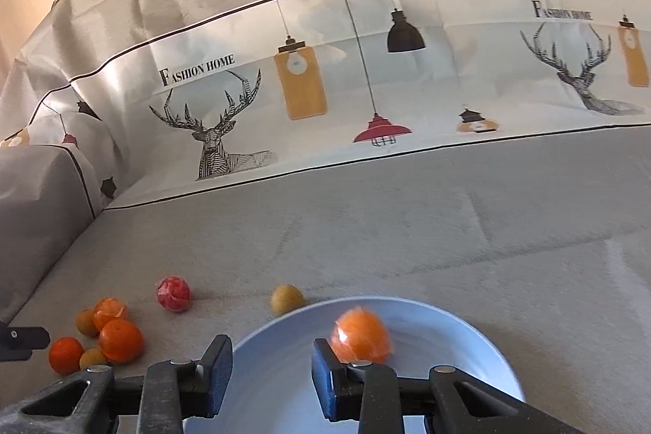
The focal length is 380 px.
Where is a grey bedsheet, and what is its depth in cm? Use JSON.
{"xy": [548, 240], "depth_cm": 26.1}
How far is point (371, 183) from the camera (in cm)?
40.5
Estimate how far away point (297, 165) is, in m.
0.489
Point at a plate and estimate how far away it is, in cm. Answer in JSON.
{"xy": [270, 407], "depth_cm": 23.2}
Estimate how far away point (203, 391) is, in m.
0.096
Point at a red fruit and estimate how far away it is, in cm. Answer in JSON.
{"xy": [172, 291], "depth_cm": 32.8}
